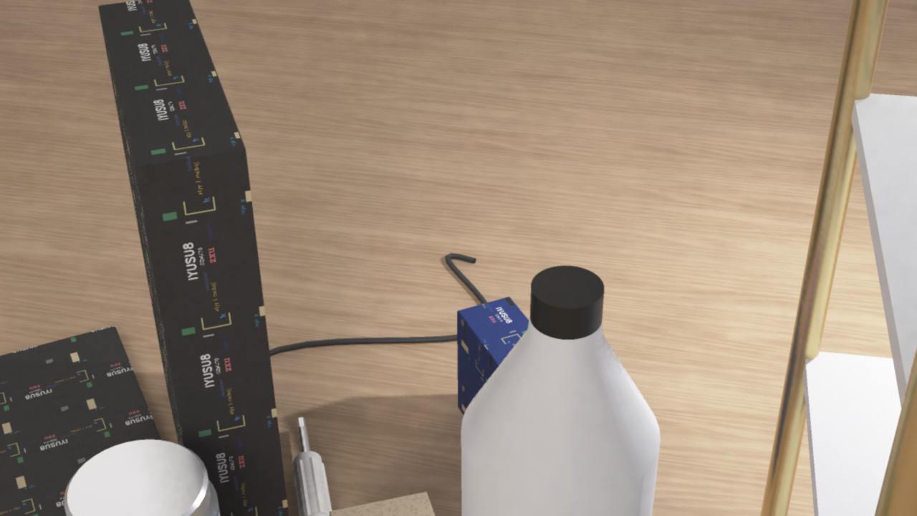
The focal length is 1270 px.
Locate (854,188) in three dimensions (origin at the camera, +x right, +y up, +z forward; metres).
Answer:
(0.365, 0.064, 1.173)

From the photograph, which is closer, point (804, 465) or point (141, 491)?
point (141, 491)

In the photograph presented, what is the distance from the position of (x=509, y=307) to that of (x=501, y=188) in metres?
0.314

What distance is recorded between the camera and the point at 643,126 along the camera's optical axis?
1.273 metres

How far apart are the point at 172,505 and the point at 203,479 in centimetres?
2.2

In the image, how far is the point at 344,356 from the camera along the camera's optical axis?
3.204 ft

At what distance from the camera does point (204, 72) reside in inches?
27.50

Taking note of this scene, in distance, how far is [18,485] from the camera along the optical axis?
2.792 feet

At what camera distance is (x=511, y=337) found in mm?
851

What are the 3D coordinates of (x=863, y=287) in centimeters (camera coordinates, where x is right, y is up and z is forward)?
(33.3, -2.4, 104.5)

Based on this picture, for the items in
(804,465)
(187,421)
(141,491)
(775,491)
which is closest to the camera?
(141,491)

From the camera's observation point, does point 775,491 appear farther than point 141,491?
Yes

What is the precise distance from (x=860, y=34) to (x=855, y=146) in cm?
6.0

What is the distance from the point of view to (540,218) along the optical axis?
44.66 inches

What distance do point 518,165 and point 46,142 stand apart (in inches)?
18.33

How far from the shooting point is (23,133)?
4.167 feet

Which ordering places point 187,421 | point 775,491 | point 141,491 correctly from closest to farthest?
point 141,491 → point 187,421 → point 775,491

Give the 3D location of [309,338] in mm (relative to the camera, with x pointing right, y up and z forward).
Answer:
(-116, -63, 995)

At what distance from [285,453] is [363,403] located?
2.87 inches

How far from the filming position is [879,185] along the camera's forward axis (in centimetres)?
54.7

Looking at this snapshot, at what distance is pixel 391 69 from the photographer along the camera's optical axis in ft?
4.533

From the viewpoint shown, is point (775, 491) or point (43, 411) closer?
point (775, 491)

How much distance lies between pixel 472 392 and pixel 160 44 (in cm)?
32.4
